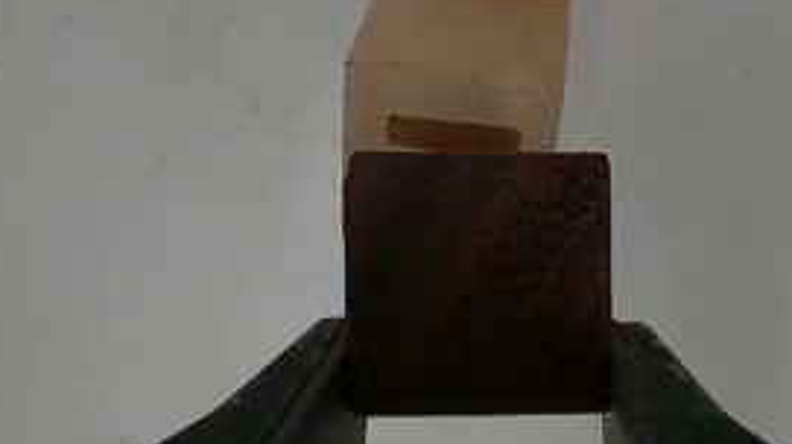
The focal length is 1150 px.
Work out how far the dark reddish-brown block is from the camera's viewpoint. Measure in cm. About 12.4 cm.
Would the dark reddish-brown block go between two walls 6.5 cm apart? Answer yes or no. Yes.
